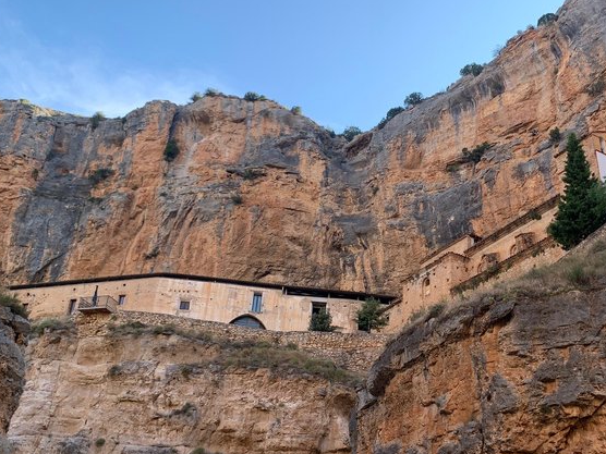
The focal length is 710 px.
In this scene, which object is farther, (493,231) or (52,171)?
(52,171)

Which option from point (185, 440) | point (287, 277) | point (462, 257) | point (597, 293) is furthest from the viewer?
point (287, 277)

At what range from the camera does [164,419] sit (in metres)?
28.4

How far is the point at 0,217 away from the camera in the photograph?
155ft

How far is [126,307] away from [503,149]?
23084 mm

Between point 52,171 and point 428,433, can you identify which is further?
point 52,171

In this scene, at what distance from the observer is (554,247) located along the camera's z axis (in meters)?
26.9

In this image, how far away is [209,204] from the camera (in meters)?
46.5

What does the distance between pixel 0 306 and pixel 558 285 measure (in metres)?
9.13

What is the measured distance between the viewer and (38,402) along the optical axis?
2925cm

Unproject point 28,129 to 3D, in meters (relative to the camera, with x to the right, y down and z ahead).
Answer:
(-19.95, -7.13, 52.41)

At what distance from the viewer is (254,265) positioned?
44.1m

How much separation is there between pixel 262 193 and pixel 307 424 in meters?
22.1

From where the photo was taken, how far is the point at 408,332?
1508cm

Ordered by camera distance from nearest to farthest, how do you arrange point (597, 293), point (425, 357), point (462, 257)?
point (597, 293), point (425, 357), point (462, 257)

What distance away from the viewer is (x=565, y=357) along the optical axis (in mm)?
11326

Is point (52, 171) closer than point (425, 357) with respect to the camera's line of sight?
No

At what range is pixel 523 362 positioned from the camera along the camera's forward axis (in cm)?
1169

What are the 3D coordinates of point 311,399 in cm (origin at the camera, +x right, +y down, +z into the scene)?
(33, 701, 2854)

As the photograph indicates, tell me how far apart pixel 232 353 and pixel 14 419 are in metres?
9.14

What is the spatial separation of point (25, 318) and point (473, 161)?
3517 cm

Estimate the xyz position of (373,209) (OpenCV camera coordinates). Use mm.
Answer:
(4614, -1140, 46124)

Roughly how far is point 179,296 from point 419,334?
2533 cm
